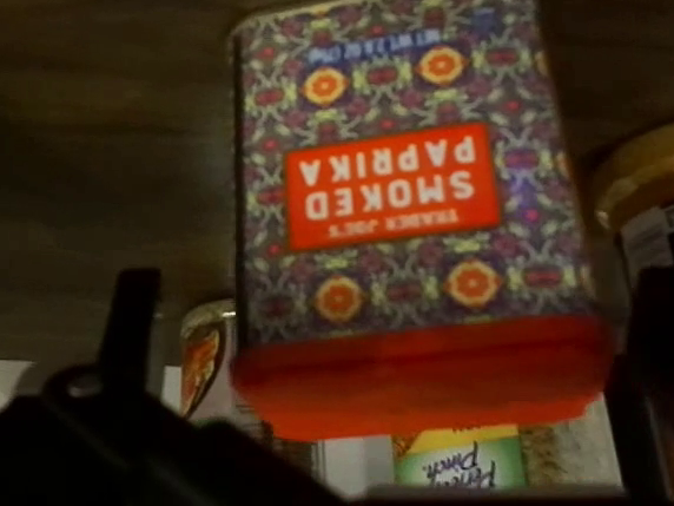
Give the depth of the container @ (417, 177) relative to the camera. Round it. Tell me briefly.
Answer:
The container @ (417, 177) sits 15 cm from the camera.
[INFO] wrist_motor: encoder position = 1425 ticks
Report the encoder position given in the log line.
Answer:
1425 ticks
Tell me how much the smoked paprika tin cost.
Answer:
Can't tell from the photo.
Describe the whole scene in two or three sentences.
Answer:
A patterned tin of Trader Joe's smoked paprika with a red lid appears upside down in the middle of the view, with dark gripper parts at the lower left and right edges. Behind it are other packaged items, including one with a green and yellow label and a jar-like item with a yellowish lid at the right. The background at the top is dark and brownish.
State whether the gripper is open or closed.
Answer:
Open, with its fingers apart.
